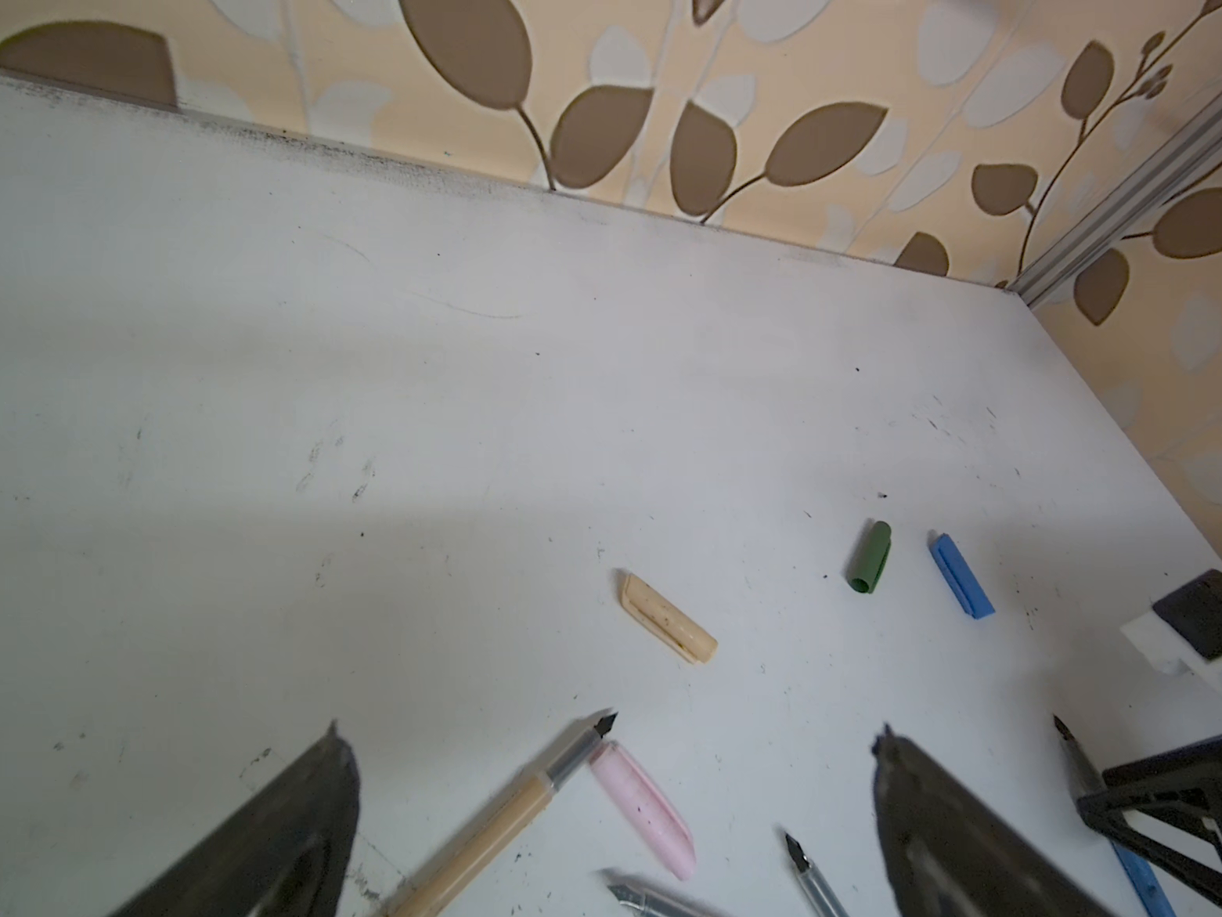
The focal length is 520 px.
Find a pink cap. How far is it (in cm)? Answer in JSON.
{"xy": [621, 774], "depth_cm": 23.0}
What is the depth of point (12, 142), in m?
0.298
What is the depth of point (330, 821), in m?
0.087
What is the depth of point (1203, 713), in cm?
39.8
